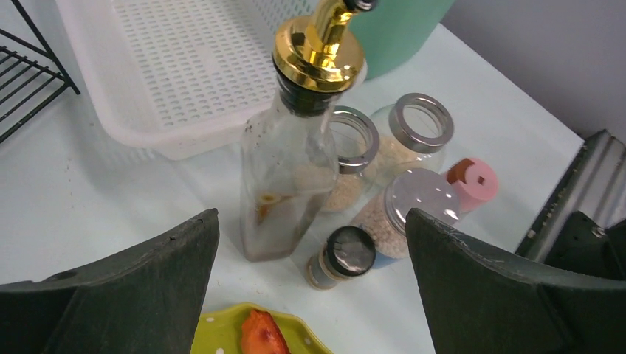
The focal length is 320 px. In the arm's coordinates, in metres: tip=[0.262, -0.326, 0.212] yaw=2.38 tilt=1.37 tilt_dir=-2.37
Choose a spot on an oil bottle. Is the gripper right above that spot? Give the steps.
Oil bottle: at (288, 177)
Where the gripper would land: (272, 289)
Error right in the picture ≈ -0.011 m (measured parallel to the ground, though from here the point appears right of the landing spot)
Error up in the picture ≈ 0.027 m
Picture right, in the arm's axes = (cos(yaw), sin(yaw)) = (cos(2.38), sin(2.38)) = (-0.724, 0.690)
Picture up, in the arm's axes = (-sin(yaw), cos(yaw)) = (-0.690, -0.724)
Move = error right * picture right + error up * picture up = -0.011 * (-0.724, 0.690) + 0.027 * (-0.690, -0.724) = (-0.011, -0.027) m
Goal = tip + move = (0.262, -0.326) + (-0.011, -0.027) = (0.251, -0.353) m
Length of the move = sqrt((-0.011)^2 + (-0.027)^2) = 0.029 m
Lined up (within 0.02 m)? 0.029 >= 0.02, so no
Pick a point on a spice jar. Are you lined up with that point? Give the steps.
Spice jar: at (343, 254)
Where the gripper would land: (272, 289)
Error right in the picture ≈ 0.045 m
Error up in the picture ≈ 0.011 m
Picture right, in the arm's axes = (cos(yaw), sin(yaw)) = (cos(2.38), sin(2.38)) = (-0.724, 0.690)
Picture up, in the arm's axes = (-sin(yaw), cos(yaw)) = (-0.690, -0.724)
Move = error right * picture right + error up * picture up = 0.045 * (-0.724, 0.690) + 0.011 * (-0.690, -0.724) = (-0.040, 0.023) m
Goal = tip + move = (0.262, -0.326) + (-0.040, 0.023) = (0.222, -0.303) m
Length of the move = sqrt((-0.040)^2 + 0.023^2) = 0.046 m
Lined up (within 0.02 m)? 0.046 >= 0.02, so no
